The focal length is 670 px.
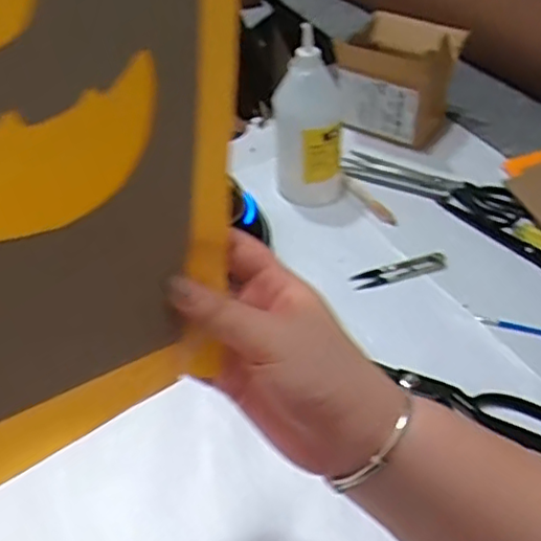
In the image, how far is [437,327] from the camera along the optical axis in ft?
2.095

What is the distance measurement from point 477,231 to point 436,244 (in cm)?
5.9

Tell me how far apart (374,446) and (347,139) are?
0.600 meters

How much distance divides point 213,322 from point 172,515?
23.5 cm

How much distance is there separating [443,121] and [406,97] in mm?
86

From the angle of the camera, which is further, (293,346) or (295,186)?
(295,186)

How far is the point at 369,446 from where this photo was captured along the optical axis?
338 mm

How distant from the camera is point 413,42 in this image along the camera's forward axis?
82.1 centimetres

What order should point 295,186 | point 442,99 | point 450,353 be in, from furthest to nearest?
point 442,99, point 295,186, point 450,353

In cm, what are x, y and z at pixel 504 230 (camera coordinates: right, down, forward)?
(26.1, -4.4, 73.6)

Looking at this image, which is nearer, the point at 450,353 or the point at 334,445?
the point at 334,445

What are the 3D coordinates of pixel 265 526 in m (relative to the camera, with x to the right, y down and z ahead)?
(-0.004, 0.189, 0.490)

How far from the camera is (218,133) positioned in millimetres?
334

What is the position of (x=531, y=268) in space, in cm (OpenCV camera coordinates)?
(27.3, -0.2, 69.3)

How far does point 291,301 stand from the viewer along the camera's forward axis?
35.3 centimetres

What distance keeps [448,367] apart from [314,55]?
34.4 centimetres

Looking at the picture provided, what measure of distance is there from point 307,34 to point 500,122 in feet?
1.116

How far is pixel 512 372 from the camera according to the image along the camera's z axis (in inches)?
23.45

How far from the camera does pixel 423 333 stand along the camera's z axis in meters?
0.648

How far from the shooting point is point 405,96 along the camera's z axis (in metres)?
0.819

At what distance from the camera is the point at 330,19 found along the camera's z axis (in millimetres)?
1231

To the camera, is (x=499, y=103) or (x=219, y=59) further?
(x=499, y=103)

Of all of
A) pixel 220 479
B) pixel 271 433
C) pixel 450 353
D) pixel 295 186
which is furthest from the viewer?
pixel 295 186
